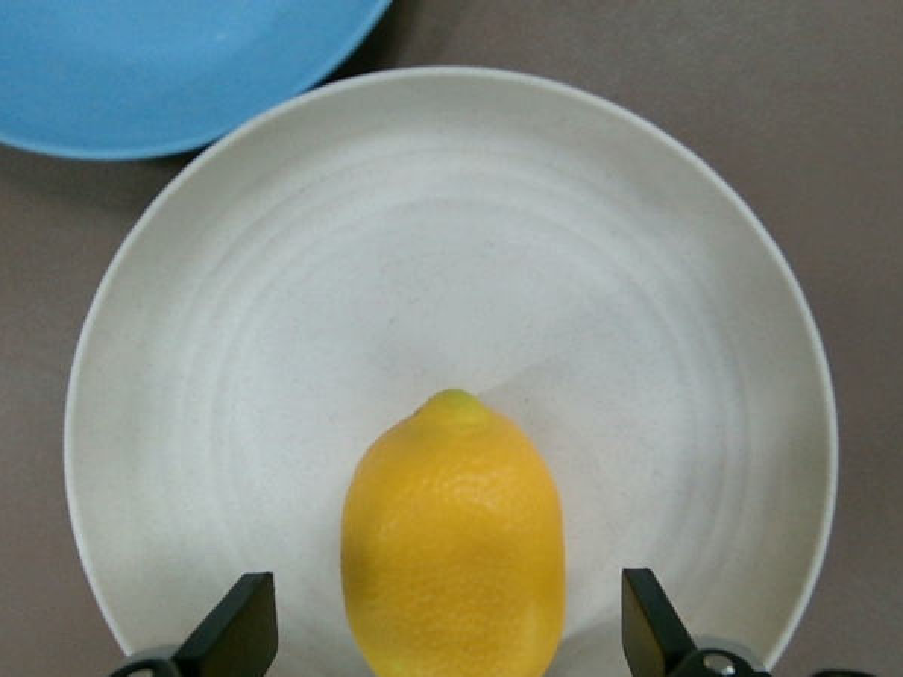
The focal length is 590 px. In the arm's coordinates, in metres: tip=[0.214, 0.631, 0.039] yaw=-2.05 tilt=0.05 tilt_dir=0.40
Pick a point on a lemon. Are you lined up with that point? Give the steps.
Lemon: at (453, 556)
Where the gripper would land: (449, 580)
Gap right in the image ≈ 0.003 m
Gap up in the image ≈ 0.015 m
Image right, in the arm's axes = (cos(yaw), sin(yaw)) = (cos(-2.05), sin(-2.05)) = (-0.461, -0.887)
Image up, in the arm's axes = (-sin(yaw), cos(yaw)) = (0.887, -0.461)
Move = gap right × image right + gap up × image up = 0.003 × (-0.461, -0.887) + 0.015 × (0.887, -0.461) = (0.012, -0.010) m
Goal = tip + move = (0.214, 0.631) + (0.012, -0.010) = (0.226, 0.621) m
Length of the move = √(0.012² + (-0.010)²) = 0.016 m
Lined up (within 0.02 m)? 0.016 < 0.02, so yes
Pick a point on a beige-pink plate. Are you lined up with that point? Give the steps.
Beige-pink plate: at (636, 287)
Where the gripper would land: (449, 580)
Gap right in the image ≈ 0.056 m
Gap up in the image ≈ 0.081 m
Image right, in the arm's axes = (cos(yaw), sin(yaw)) = (cos(-2.05), sin(-2.05)) = (-0.461, -0.887)
Image up, in the arm's axes = (-sin(yaw), cos(yaw)) = (0.887, -0.461)
Move = gap right × image right + gap up × image up = 0.056 × (-0.461, -0.887) + 0.081 × (0.887, -0.461) = (0.046, -0.087) m
Goal = tip + move = (0.214, 0.631) + (0.046, -0.087) = (0.260, 0.544) m
Length of the move = √(0.046² + (-0.087)²) = 0.098 m
Lined up (within 0.02 m)? 0.098 ≥ 0.02, so no
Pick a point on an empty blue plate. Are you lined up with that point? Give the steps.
Empty blue plate: at (137, 62)
Where the gripper would land: (449, 580)
Gap right in the image ≈ -0.095 m
Gap up in the image ≈ 0.152 m
Image right, in the arm's axes = (cos(yaw), sin(yaw)) = (cos(-2.05), sin(-2.05)) = (-0.461, -0.887)
Image up, in the arm's axes = (-sin(yaw), cos(yaw)) = (0.887, -0.461)
Move = gap right × image right + gap up × image up = -0.095 × (-0.461, -0.887) + 0.152 × (0.887, -0.461) = (0.179, 0.014) m
Goal = tip + move = (0.214, 0.631) + (0.179, 0.014) = (0.393, 0.645) m
Length of the move = √(0.179² + 0.014²) = 0.180 m
Lined up (within 0.02 m)? 0.180 ≥ 0.02, so no
